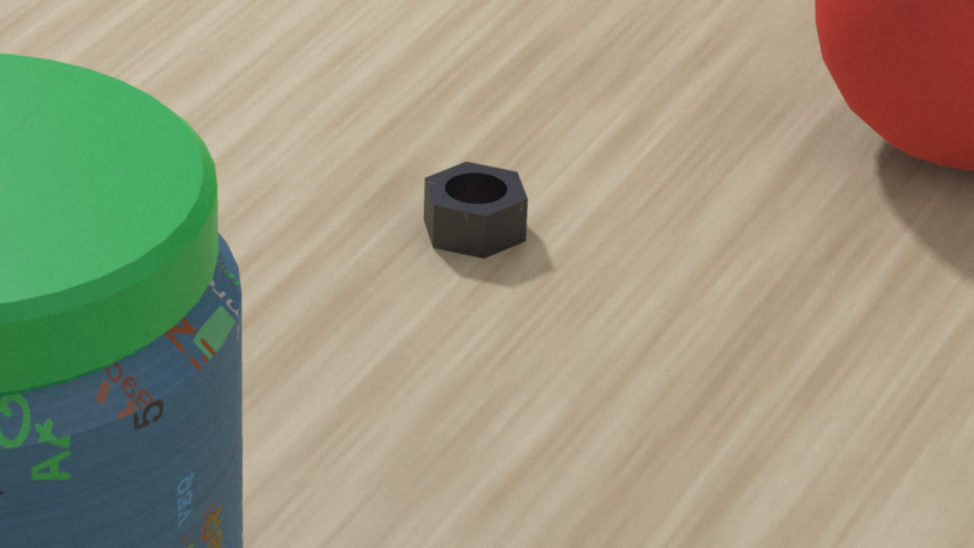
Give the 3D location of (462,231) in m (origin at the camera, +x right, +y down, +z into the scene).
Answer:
(-0.005, -0.008, 0.704)

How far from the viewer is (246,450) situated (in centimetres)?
64.5

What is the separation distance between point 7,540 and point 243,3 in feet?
1.069

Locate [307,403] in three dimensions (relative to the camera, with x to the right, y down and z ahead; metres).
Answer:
(-0.034, 0.024, 0.659)

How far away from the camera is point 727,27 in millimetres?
796

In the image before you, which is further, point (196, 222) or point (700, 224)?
point (700, 224)

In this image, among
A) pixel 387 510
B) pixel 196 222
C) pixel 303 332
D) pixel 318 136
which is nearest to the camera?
pixel 196 222

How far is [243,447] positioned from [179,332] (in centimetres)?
14.9

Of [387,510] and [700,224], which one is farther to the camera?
[700,224]

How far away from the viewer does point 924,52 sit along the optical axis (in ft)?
2.316

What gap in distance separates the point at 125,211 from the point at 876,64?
257 mm

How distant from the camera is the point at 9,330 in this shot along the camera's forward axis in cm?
47.4

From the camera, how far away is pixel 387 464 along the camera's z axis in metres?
0.643

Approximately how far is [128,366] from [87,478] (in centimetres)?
1.7

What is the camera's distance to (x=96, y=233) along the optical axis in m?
0.491

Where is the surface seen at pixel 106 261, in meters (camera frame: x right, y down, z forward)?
(-0.052, -0.002, 0.484)

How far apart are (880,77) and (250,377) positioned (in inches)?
5.78

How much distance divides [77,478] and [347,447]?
163 millimetres

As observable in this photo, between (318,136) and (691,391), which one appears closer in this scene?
(691,391)

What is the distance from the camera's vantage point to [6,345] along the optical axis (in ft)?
1.560

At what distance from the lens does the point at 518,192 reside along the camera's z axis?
0.709 meters

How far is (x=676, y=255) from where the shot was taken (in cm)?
71.0

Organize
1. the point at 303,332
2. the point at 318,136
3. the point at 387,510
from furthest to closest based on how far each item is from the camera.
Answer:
the point at 318,136 > the point at 303,332 > the point at 387,510
